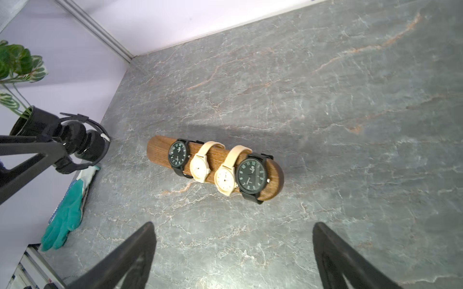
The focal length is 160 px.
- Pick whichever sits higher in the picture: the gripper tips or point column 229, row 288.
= the gripper tips
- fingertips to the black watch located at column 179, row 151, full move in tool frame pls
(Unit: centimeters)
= left 9, then down 4, then forward 16
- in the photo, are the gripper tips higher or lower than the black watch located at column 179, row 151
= lower
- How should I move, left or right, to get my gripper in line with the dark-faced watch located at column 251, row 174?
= right
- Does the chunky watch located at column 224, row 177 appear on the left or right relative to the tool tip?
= left
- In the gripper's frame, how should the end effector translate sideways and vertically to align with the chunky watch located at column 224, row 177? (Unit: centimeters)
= left 1, then down 5
